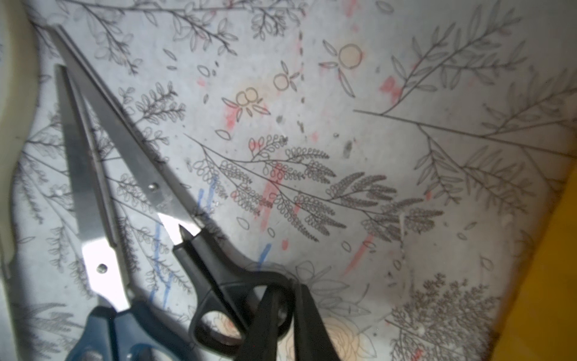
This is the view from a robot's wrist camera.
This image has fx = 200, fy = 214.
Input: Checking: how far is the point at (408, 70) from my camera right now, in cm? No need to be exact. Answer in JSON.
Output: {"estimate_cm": 8}
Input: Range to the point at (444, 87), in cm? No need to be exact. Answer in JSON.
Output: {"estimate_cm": 8}
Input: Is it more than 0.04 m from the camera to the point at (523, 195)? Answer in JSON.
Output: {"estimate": true}
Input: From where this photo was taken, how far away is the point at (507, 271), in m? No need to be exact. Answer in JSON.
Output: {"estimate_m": 0.09}
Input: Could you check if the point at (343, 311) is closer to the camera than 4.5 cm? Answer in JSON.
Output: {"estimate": false}
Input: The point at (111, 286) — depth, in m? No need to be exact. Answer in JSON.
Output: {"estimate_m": 0.09}
